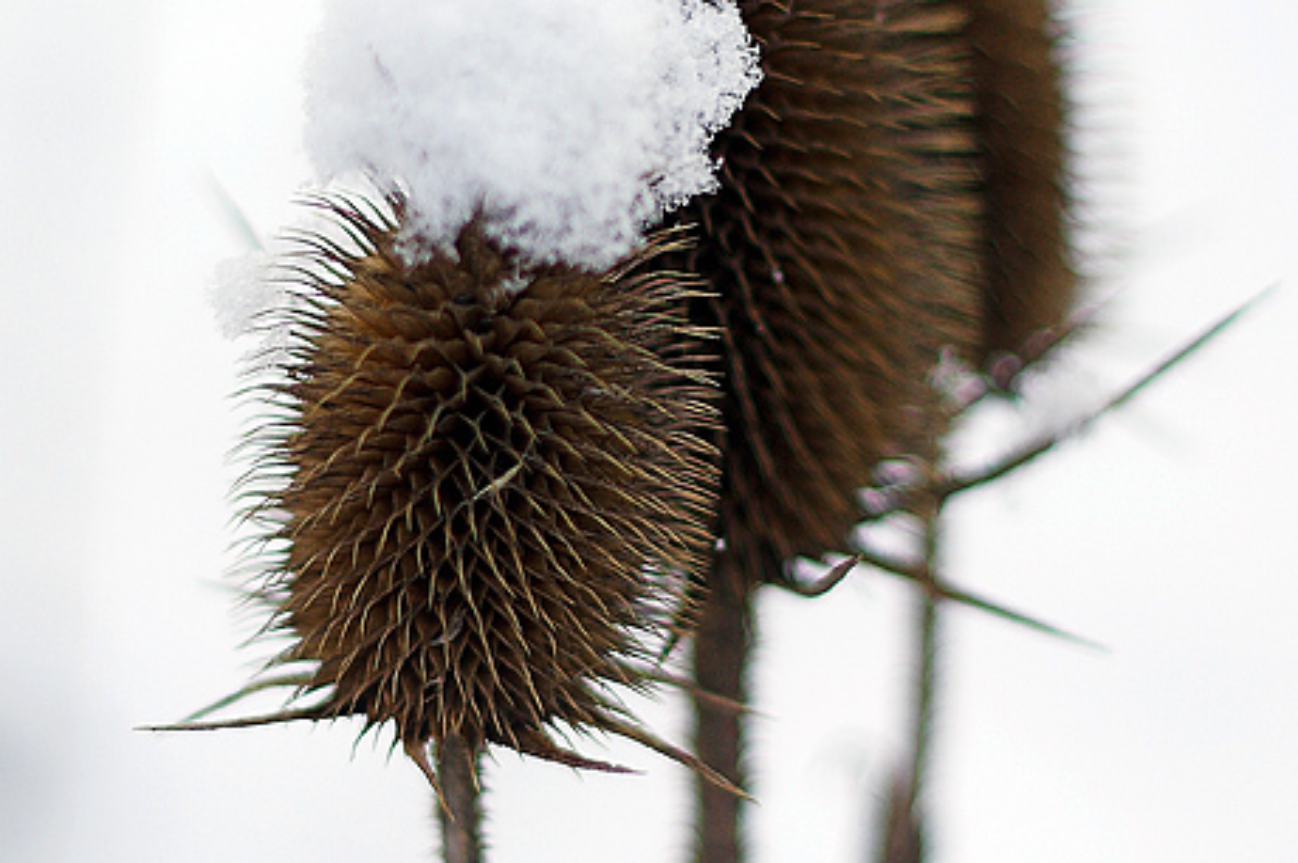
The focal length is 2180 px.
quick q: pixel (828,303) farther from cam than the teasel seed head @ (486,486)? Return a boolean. True
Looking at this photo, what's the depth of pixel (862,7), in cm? 22.6cm.
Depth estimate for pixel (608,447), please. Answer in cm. Estimated at 20.2cm.
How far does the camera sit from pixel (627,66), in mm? Pixel (627,66) sits about 196mm away.
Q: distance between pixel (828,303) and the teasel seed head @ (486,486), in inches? They're about 1.9in apart.
